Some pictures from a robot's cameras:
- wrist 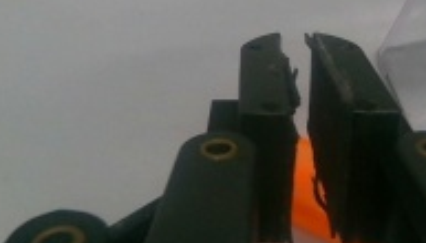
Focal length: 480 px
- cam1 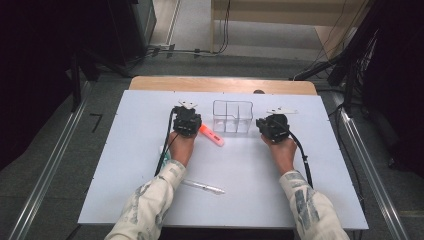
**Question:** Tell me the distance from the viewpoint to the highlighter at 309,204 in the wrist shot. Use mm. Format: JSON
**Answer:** {"answer_mm": 128}

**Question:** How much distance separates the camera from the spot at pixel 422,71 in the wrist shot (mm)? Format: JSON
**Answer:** {"answer_mm": 169}

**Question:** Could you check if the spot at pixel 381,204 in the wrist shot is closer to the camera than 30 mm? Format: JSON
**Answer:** {"answer": false}

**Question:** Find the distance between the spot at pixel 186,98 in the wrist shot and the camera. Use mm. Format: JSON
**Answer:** {"answer_mm": 167}

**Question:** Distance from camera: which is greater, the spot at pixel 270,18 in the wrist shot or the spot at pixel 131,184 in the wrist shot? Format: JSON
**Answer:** {"answer": "spot at pixel 270,18 in the wrist shot"}

